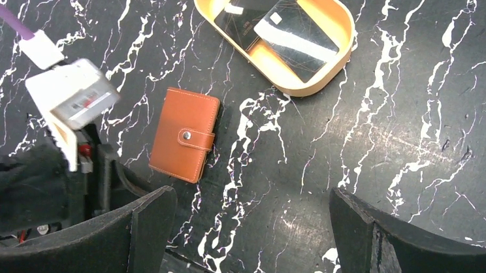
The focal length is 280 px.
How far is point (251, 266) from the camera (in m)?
0.34
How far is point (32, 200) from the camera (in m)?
0.21
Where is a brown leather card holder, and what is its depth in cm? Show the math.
Pixel: (183, 142)
Edges: (175, 176), (195, 92)
Span in the image = sqrt((195 - 175)^2 + (176 - 92)^2) = 86 px
Actual span ≈ 10.4 cm
Depth = focal length * actual span / span in the image = 280 * 10.4 / 86 = 33.9 cm
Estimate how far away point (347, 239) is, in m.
0.12
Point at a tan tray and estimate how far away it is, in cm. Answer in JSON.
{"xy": [333, 17], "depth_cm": 30.6}
